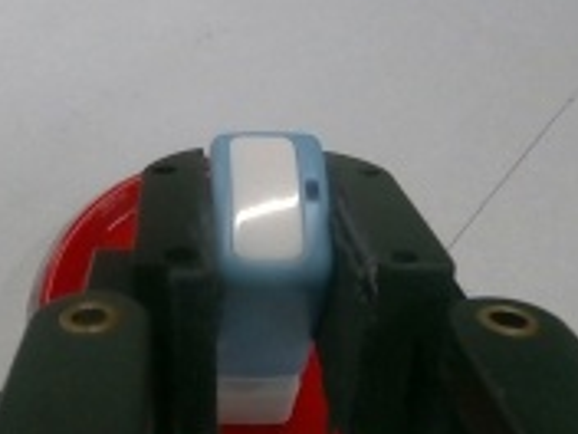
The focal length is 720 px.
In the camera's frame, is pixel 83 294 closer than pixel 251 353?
Yes

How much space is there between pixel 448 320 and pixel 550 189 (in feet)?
0.394

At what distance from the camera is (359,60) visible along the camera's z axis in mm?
204

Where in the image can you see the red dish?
(80, 241)

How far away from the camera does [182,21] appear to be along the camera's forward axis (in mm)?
201

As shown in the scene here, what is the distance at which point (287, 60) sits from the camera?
0.199m

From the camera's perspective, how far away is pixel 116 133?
175 millimetres

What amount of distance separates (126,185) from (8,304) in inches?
1.39

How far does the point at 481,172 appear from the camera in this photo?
188 mm

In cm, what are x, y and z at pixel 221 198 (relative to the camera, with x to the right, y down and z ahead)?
(-1.0, -0.2, 10.1)

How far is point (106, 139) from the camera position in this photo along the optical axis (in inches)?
6.80

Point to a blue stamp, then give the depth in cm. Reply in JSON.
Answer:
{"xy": [267, 225], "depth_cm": 9.8}

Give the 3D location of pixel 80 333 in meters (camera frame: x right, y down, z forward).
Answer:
(-0.022, 0.012, 0.072)

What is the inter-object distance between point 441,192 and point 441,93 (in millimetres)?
34

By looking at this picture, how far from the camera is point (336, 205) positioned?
101mm

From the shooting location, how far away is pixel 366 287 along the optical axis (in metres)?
0.086

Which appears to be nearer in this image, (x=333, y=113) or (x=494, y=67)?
(x=333, y=113)

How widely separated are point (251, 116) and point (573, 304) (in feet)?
0.291

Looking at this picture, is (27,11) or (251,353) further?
(27,11)
